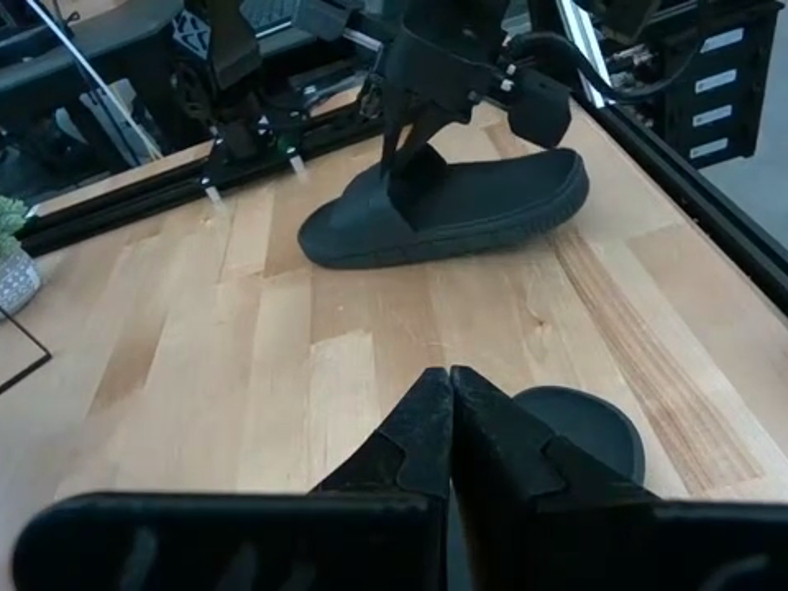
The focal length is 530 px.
how far sideways is the black slide seen at x=467, y=207 from the tool tip
(Unit: inches) right 1.5
Along the direction of approach, how far does the black slide seen at x=467, y=207 lie ahead of the tips (inches)? Digits only. 11.9
